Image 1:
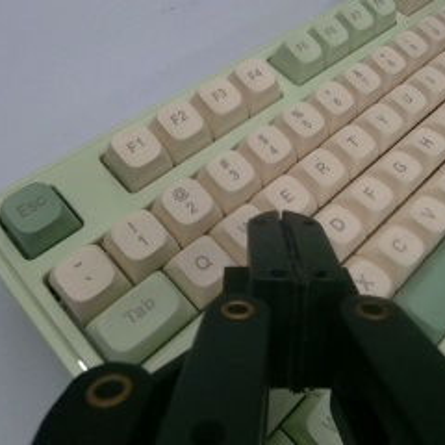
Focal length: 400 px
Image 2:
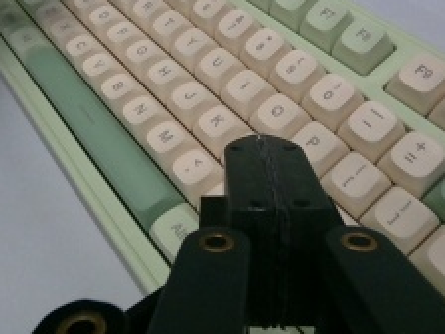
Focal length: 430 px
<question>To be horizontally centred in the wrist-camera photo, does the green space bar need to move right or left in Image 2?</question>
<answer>Right</answer>
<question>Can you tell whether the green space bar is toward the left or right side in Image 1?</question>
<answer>Right</answer>
